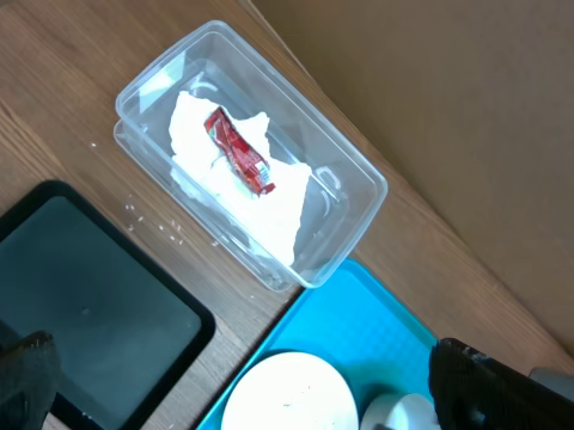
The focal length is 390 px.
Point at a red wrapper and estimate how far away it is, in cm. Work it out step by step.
Position in the image: (249, 163)
Endpoints: (209, 116), (270, 190)
Size in pixels = sqrt((270 - 209)^2 + (190 - 116)^2) = 96 px
Real size: about 13.4 cm
Distance from the camera = focal length * real size / size in pixels = 390 * 13.4 / 96 = 54.4 cm
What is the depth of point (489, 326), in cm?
64.9
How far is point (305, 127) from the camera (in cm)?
53.3
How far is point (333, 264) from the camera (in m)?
0.463
